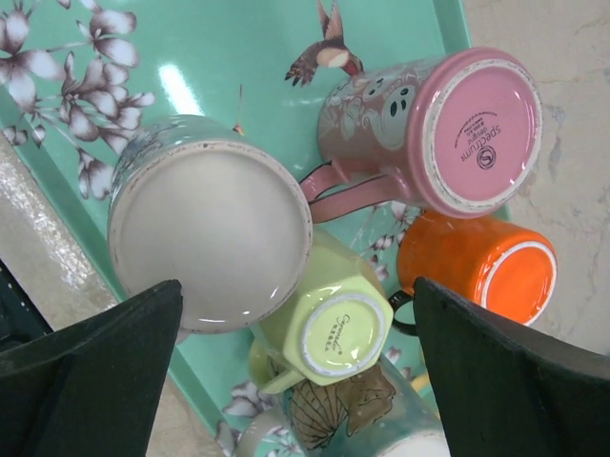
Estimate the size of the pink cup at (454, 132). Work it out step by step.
Physical size ~ 13.4 cm
Edge pixels: (319, 137), (541, 130)
Size in pixels = sqrt((541 - 319)**2 + (137 - 130)**2) = 222 px
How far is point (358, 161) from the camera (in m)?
0.249
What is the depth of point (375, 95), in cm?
23.1
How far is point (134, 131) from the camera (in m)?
0.257
